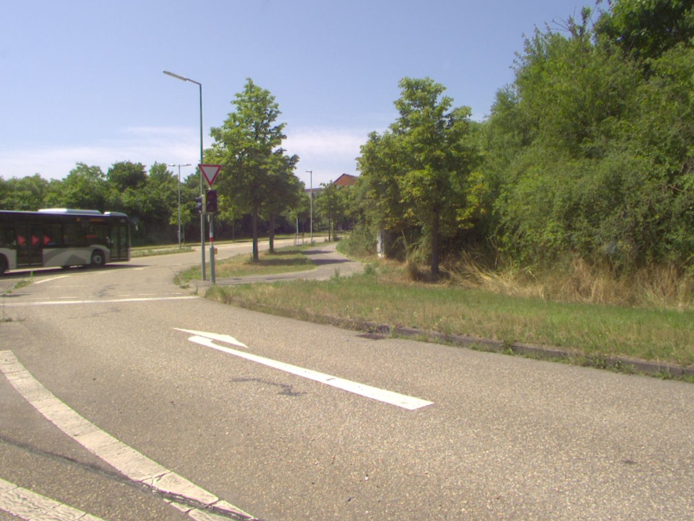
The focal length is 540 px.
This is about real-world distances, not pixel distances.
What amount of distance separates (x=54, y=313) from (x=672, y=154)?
50.7 ft

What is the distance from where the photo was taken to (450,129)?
17934 mm

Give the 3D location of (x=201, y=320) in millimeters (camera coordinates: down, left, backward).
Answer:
(1121, 2841, -10356)

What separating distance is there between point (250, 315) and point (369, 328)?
3.11m

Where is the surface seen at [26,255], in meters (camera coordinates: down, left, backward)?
(-0.23, 15.10, -24.42)

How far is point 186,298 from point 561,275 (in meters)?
9.87

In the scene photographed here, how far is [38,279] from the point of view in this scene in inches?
837

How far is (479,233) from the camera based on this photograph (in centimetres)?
1775

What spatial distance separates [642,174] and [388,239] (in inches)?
481

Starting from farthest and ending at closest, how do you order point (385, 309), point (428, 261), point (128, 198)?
point (128, 198) → point (428, 261) → point (385, 309)

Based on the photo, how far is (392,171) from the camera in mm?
18035

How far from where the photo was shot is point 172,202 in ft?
242

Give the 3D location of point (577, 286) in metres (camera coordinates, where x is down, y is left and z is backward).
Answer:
(0.61, -5.68, -13.72)

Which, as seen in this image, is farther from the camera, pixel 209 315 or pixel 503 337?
pixel 209 315

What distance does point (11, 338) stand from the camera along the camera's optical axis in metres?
8.02

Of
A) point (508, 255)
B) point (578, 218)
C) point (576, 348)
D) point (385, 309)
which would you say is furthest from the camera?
point (508, 255)

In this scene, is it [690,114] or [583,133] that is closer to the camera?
[690,114]

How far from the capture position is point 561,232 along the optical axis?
14.6 meters

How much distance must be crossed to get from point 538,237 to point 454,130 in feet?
14.2

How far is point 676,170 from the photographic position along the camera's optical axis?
13.3 m

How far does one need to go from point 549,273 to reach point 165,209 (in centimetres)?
6612

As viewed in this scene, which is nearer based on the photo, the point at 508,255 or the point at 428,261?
the point at 508,255

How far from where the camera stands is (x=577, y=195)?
14.4 metres
